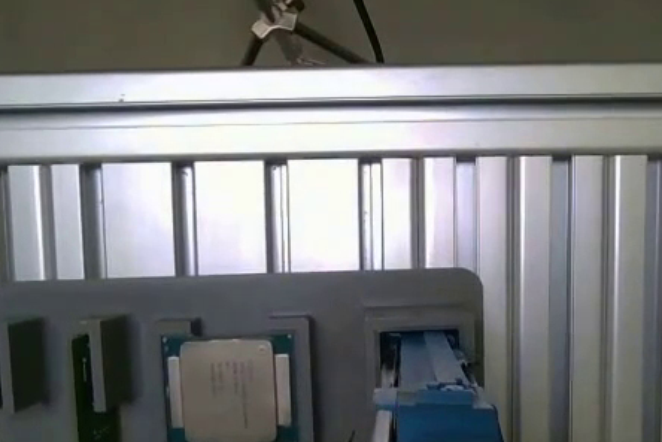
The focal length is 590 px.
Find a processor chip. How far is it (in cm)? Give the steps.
Position in the image: (228, 378)
Endpoints: (181, 391), (275, 391)
Size in pixels = 275 − 181 = 94 px
Real size ≈ 3.7 cm
Depth = focal length × real size ÷ size in pixels = 590 × 3.7 ÷ 94 = 23.2 cm
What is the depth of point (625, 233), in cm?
24.7
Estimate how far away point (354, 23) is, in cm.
101.9
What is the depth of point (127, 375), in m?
0.240
